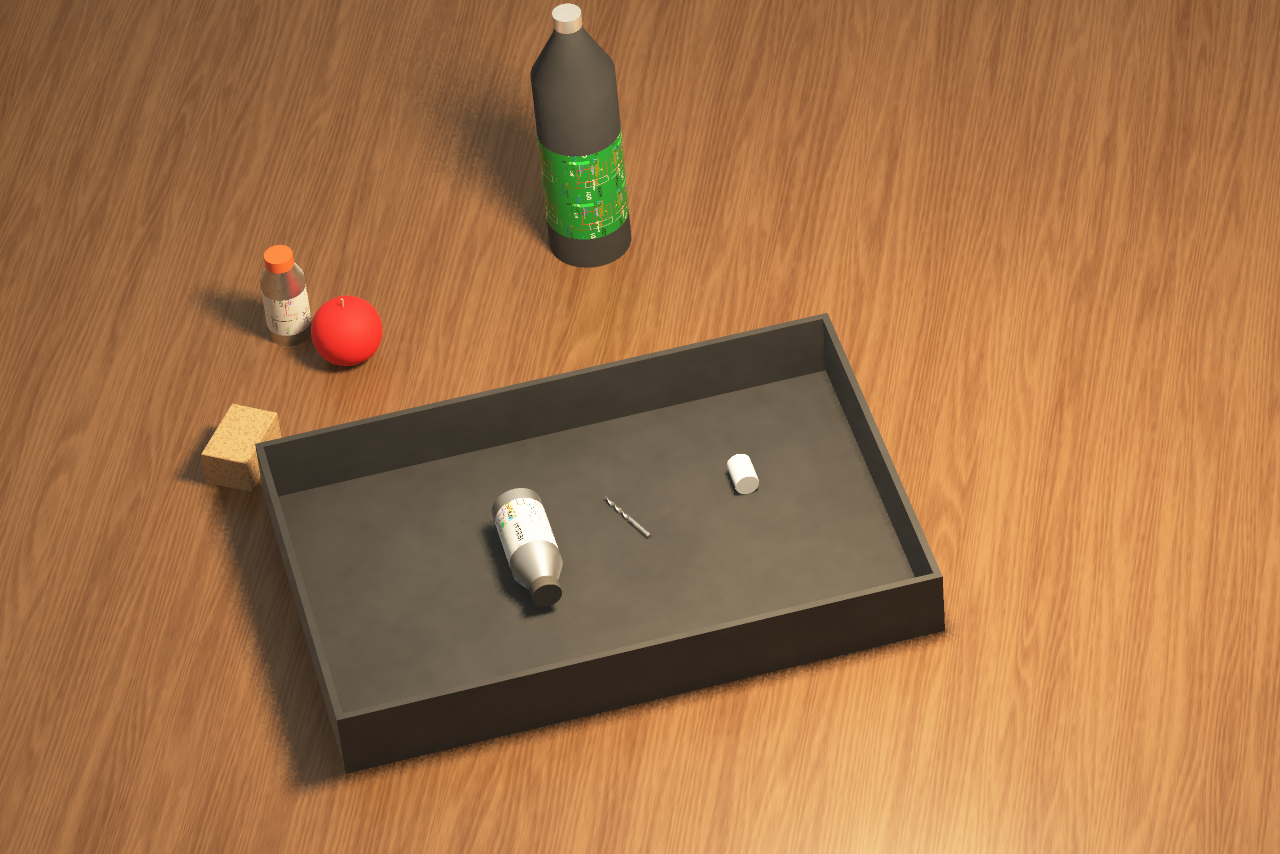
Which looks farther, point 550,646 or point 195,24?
point 195,24

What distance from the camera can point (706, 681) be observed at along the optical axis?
4.696m

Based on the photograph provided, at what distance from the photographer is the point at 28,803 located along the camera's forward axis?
4655 millimetres

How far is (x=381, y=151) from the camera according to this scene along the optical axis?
5.323 m

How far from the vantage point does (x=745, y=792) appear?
459.9cm

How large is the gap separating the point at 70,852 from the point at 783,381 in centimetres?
91.4

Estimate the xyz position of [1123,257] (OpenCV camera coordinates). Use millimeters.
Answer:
(509, -178, 5110)

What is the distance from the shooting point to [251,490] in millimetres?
4944

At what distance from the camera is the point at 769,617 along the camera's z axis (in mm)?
4660

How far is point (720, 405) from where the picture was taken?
498.5 cm

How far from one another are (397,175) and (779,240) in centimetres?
43.7

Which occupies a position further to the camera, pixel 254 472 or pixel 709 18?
pixel 709 18

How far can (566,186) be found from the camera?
5085mm

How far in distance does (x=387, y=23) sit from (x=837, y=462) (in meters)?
0.898

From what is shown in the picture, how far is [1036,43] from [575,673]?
3.633 ft

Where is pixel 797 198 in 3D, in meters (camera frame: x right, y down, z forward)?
(0.169, -0.245, 5.216)

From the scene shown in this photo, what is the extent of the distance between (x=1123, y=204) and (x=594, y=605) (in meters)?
0.793

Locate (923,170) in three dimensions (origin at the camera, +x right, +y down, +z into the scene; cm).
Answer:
(30.6, -27.6, 523.5)

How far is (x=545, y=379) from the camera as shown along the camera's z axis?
492.6cm

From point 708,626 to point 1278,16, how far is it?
1105mm

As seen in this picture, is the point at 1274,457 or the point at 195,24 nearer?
the point at 1274,457
